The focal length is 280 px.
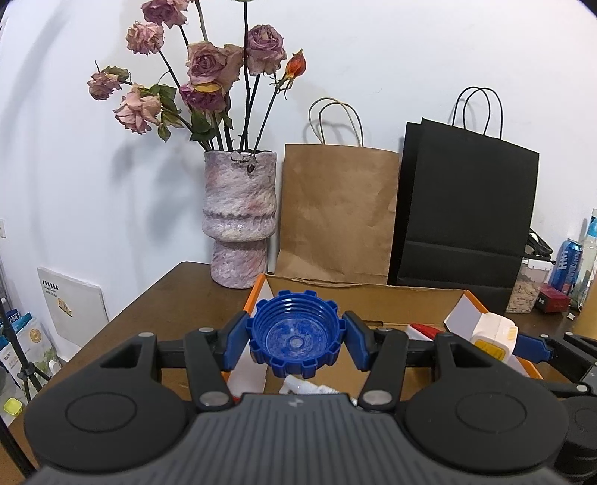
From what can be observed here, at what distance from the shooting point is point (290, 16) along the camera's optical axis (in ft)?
1.346

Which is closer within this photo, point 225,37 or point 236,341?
point 236,341

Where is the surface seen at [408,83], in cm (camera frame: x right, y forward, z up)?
(21.1, 43.0, 31.3)

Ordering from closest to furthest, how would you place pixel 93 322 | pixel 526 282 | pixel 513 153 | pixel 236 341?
pixel 236 341
pixel 513 153
pixel 526 282
pixel 93 322

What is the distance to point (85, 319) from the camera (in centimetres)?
74.6

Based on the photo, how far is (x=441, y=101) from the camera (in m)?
0.430

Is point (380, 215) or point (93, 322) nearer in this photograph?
point (380, 215)

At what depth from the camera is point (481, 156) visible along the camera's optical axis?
0.364 m

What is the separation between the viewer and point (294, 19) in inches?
16.24

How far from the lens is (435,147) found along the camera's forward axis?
1.229 ft

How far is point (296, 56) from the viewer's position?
259 mm

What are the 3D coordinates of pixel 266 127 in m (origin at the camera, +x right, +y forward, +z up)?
(-0.058, 0.497, 0.233)

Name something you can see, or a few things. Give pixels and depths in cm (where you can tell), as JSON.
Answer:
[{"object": "black paper bag", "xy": [466, 209], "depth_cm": 39.1}, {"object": "blue ridged screw cap", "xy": [296, 333], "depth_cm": 14.3}, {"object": "open cardboard box", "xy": [403, 299], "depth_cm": 39.5}, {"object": "brown paper bag", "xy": [338, 213], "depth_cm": 46.5}, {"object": "blue can", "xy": [569, 267]}, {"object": "brown wooden table", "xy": [175, 295], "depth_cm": 44.6}]

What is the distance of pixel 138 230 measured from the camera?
0.610 m

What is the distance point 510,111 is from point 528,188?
0.657 feet

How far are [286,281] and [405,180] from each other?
265 millimetres

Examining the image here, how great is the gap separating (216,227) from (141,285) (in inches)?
15.42

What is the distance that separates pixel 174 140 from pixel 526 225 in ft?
2.354
